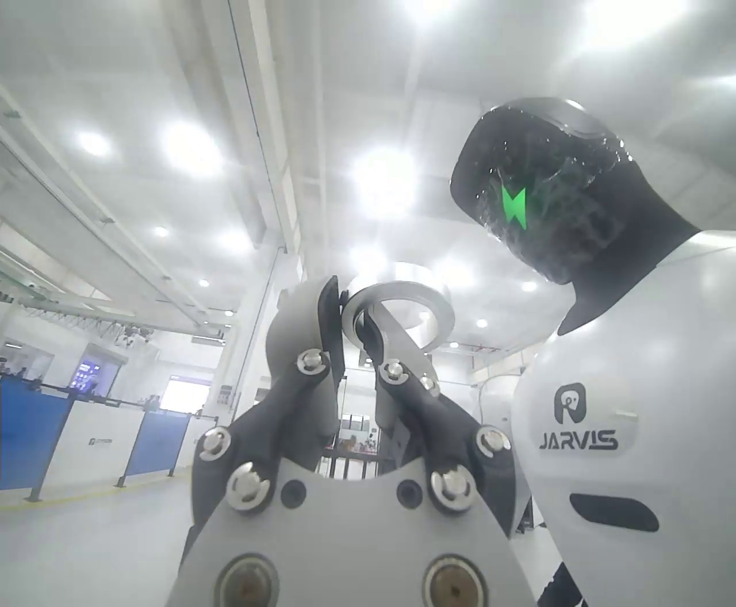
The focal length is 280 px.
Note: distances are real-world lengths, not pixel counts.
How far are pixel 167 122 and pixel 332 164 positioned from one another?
2.75 m

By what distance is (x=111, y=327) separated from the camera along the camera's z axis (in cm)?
614.9

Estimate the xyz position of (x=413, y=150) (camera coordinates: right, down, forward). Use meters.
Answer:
(0.981, -2.681, 4.762)

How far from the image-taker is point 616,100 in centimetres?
325.3

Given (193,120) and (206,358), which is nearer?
(193,120)

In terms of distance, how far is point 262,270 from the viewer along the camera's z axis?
278.32 inches

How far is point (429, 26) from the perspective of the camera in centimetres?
327.8

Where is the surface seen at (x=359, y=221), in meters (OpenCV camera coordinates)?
(0.033, -1.897, 6.344)

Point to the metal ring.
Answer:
[402,287]

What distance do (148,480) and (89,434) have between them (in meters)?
1.45

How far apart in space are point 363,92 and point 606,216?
16.602ft

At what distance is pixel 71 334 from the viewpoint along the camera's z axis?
17.724ft

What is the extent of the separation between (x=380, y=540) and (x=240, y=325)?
706.4cm

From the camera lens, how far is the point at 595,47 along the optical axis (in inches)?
112.81

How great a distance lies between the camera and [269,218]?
20.459ft

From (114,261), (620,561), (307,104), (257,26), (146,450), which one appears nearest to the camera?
(620,561)

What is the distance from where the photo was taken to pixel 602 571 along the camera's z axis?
0.18 m

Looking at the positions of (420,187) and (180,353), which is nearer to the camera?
(420,187)
